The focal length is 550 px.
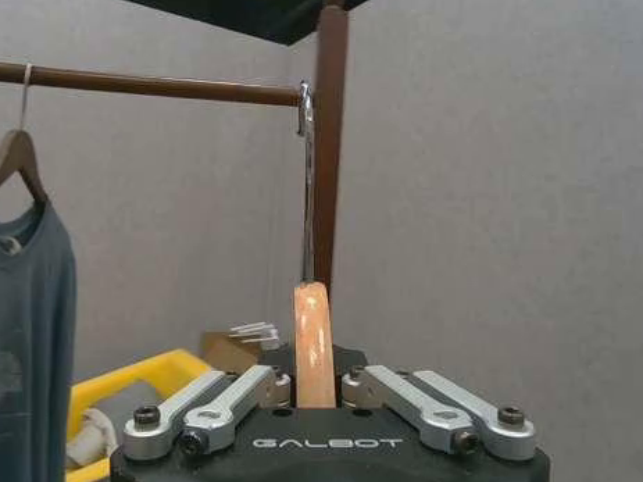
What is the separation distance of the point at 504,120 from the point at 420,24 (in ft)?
1.831

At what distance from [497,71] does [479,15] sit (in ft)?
0.677

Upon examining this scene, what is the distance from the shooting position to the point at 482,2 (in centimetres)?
165.1

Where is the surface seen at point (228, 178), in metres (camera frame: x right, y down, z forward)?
(-0.438, -0.294, 2.529)

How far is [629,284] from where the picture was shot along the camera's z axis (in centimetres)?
122.7

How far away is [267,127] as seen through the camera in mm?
2622

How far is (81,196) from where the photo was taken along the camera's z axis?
2218 mm

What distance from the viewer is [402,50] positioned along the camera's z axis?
6.416 ft

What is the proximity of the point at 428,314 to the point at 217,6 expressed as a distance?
4.758m

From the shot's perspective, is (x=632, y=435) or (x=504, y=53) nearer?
(x=632, y=435)

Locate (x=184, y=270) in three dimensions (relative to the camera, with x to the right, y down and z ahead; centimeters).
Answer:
(-62.7, 13.3, 244.1)

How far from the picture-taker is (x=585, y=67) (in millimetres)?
1355

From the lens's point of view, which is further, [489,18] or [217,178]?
[217,178]

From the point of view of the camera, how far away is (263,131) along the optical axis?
2.613 metres

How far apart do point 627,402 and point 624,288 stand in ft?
0.802

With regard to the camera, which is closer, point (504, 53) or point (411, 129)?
point (504, 53)

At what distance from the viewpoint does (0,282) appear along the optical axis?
539 millimetres

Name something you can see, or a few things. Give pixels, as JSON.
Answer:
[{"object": "metal hook", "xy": [306, 177]}, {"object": "light wooden hanger", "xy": [313, 341]}]
